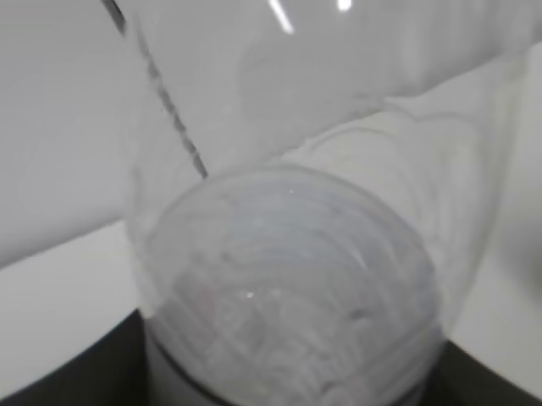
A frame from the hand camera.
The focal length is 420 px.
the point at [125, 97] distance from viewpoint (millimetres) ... 322
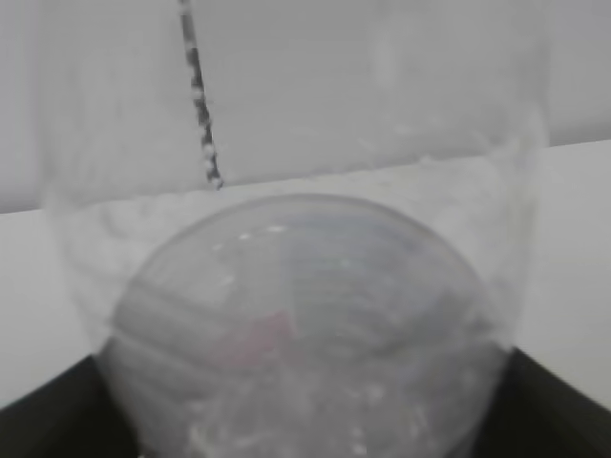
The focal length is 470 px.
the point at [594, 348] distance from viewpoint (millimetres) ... 217
